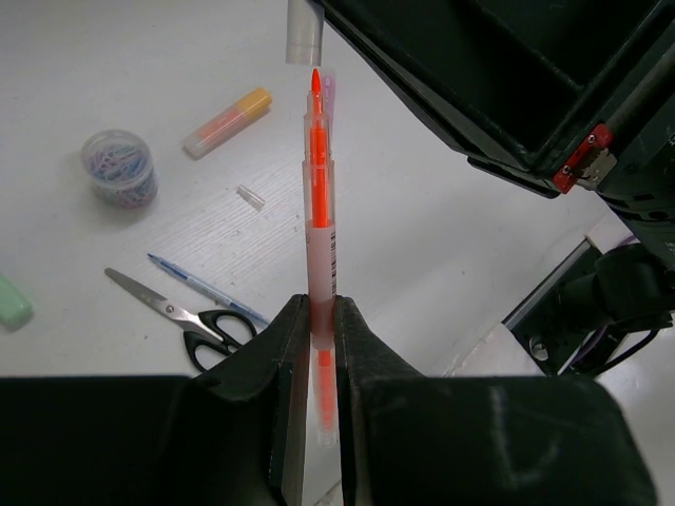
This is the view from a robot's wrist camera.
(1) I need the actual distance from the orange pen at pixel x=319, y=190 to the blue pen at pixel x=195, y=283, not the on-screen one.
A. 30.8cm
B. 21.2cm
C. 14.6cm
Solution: A
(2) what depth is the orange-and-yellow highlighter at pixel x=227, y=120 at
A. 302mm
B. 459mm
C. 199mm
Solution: B
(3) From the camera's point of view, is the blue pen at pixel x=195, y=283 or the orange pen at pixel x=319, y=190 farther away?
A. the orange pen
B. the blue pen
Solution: B
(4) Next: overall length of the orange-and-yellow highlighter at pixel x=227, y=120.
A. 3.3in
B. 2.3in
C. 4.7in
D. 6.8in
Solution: C
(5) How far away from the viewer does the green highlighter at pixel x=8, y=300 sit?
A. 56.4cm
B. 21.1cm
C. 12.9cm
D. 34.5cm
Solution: D
